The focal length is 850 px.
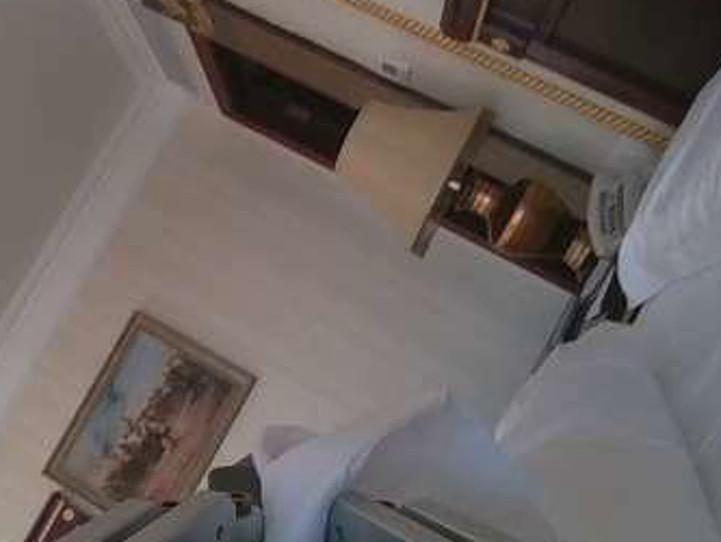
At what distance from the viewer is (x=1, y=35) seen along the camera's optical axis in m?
2.615

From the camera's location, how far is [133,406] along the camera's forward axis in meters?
3.516

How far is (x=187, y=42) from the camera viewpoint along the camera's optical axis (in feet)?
10.239

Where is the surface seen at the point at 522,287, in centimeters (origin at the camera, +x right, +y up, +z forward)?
(65.0, -6.7, 361.9)

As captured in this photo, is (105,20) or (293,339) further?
(293,339)

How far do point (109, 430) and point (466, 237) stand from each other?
1.695 metres

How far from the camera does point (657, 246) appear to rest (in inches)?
57.69

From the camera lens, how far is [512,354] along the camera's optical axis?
3566 mm

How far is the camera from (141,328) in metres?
3.582

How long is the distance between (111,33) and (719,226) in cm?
262.2

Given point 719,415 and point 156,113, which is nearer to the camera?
point 719,415

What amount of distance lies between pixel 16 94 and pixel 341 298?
1543 millimetres

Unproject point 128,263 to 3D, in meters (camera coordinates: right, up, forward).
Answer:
(-1.016, 0.035, 3.639)

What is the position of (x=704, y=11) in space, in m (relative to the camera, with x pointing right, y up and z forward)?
(0.571, 0.436, 1.540)

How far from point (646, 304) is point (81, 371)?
8.591ft

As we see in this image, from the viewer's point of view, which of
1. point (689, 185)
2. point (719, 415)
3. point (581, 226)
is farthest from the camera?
point (581, 226)

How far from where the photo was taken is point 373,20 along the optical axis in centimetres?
222.5

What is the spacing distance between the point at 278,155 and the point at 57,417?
1.495 m

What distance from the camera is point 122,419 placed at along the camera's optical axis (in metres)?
3.505

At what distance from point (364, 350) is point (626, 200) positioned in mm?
1787

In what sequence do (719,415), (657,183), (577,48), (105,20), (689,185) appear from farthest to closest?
1. (105,20)
2. (577,48)
3. (657,183)
4. (689,185)
5. (719,415)

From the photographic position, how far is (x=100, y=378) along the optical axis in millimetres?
3538
